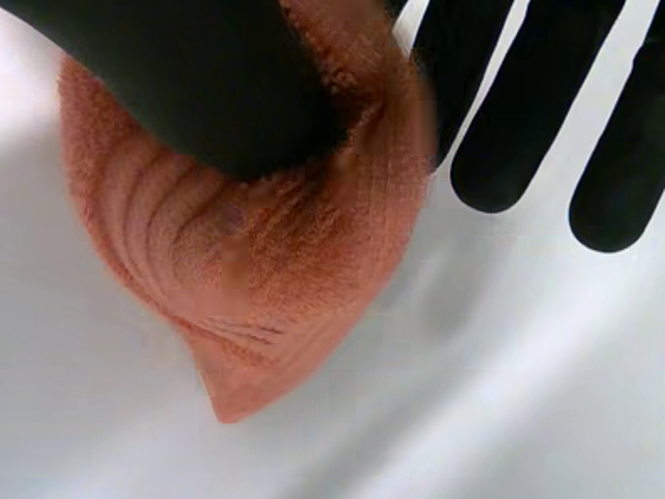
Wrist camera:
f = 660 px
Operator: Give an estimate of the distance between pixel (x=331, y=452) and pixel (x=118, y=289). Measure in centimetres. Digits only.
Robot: 6.6
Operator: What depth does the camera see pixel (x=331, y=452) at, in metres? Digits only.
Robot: 0.170
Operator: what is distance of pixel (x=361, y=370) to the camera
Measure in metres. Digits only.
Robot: 0.179
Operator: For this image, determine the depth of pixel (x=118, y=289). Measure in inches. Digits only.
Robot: 6.4
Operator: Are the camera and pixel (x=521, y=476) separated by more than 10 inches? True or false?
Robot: False
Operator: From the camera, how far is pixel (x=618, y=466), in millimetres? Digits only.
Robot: 200
